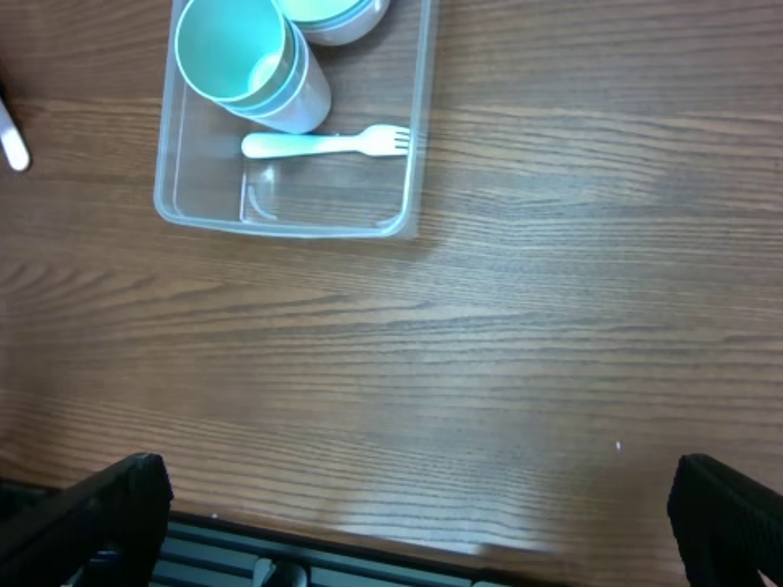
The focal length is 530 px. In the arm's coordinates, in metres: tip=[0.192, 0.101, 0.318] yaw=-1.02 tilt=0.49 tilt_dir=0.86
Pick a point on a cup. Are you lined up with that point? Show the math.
Cup: pixel (247, 64)
Going straight down, the gripper lands at: (479, 349)
Error right in the picture ≈ -0.165 m
Error up in the picture ≈ 0.211 m
Picture right, in the arm's axes = (cos(yaw), sin(yaw)) = (cos(-1.02), sin(-1.02)) = (0.523, -0.852)
Picture up, in the arm's axes = (-sin(yaw), cos(yaw)) = (0.852, 0.523)
Move = error right × picture right + error up × picture up = -0.165 × (0.523, -0.852) + 0.211 × (0.852, 0.523) = (0.093, 0.251) m
Target = tip + move = (0.192, 0.101) + (0.093, 0.251) = (0.285, 0.352) m
Distance to move = √(0.093² + 0.251²) = 0.268 m
Lined up (within 0.02 m)? 0.268 ≥ 0.02, so no
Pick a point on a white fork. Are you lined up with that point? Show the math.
White fork: pixel (385, 139)
Going straight down, the gripper lands at: (479, 349)
Error right in the picture ≈ -0.074 m
Error up in the picture ≈ 0.168 m
Picture right, in the arm's axes = (cos(yaw), sin(yaw)) = (cos(-1.02), sin(-1.02)) = (0.523, -0.852)
Picture up, in the arm's axes = (-sin(yaw), cos(yaw)) = (0.852, 0.523)
Move = error right × picture right + error up × picture up = -0.074 × (0.523, -0.852) + 0.168 × (0.852, 0.523) = (0.104, 0.151) m
Target = tip + move = (0.192, 0.101) + (0.104, 0.151) = (0.296, 0.252) m
Distance to move = √(0.104² + 0.151²) = 0.183 m
Lined up (within 0.02 m)? 0.183 ≥ 0.02, so no
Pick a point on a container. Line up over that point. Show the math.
Container: pixel (327, 196)
Going straight down, the gripper lands at: (479, 349)
Error right in the picture ≈ -0.128 m
Error up in the picture ≈ 0.128 m
Picture right, in the arm's axes = (cos(yaw), sin(yaw)) = (cos(-1.02), sin(-1.02)) = (0.523, -0.852)
Picture up, in the arm's axes = (-sin(yaw), cos(yaw)) = (0.852, 0.523)
Move = error right × picture right + error up × picture up = -0.128 × (0.523, -0.852) + 0.128 × (0.852, 0.523) = (0.042, 0.176) m
Target = tip + move = (0.192, 0.101) + (0.042, 0.176) = (0.234, 0.277) m
Distance to move = √(0.042² + 0.176²) = 0.181 m
Lined up before moving (within 0.02 m)? 0.181 ≥ 0.02, so no
